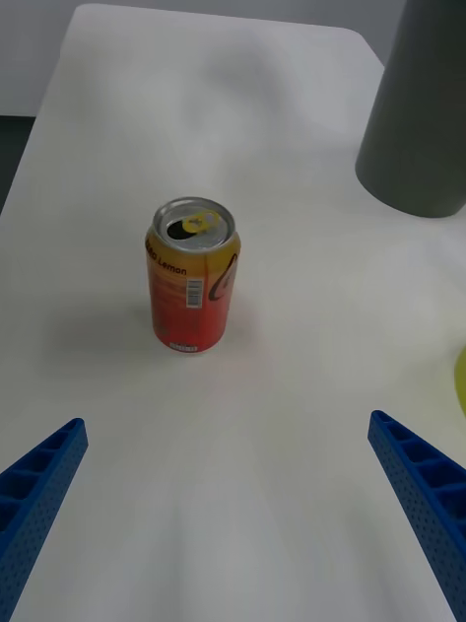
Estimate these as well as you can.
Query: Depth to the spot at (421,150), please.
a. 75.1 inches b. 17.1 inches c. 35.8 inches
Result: b
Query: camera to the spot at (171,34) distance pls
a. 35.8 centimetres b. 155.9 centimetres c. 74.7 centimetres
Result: c
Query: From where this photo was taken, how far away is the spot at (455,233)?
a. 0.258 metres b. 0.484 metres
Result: b
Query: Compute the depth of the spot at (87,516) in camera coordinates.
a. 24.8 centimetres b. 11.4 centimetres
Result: a
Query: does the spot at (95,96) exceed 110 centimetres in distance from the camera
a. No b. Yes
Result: a
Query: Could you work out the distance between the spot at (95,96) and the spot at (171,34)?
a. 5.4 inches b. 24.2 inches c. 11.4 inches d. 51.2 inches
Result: c
